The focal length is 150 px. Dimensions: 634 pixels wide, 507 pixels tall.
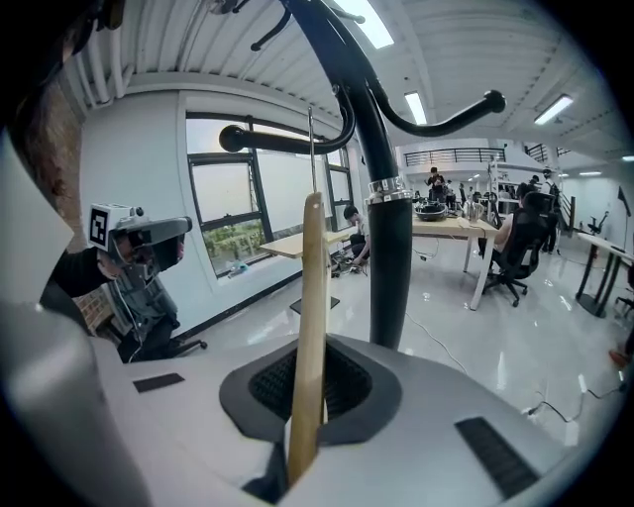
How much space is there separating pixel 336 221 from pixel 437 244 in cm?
220.9

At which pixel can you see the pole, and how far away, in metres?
[389, 257], 0.144 metres

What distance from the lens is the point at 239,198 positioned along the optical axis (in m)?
1.759

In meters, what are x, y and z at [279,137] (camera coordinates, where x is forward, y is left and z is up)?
(0.093, 0.029, 0.089)

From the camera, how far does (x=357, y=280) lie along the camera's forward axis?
1976 mm

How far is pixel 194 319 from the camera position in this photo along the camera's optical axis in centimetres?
125.1

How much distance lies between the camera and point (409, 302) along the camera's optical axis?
134.5 cm

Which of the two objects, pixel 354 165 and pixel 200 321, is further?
pixel 354 165

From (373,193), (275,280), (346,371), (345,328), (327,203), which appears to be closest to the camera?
(346,371)

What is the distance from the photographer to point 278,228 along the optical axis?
2.247 metres

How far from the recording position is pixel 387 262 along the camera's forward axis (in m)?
0.146

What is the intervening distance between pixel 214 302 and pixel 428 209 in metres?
2.431

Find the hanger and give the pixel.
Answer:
[311,297]

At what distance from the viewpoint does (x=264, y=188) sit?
1.956 m

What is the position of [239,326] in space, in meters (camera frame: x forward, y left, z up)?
(1.387, 0.833, -0.749)

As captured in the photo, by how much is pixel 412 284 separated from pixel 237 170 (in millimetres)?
2635

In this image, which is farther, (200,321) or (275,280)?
(275,280)

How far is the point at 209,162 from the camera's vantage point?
53.77 inches

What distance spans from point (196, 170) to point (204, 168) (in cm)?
10.0
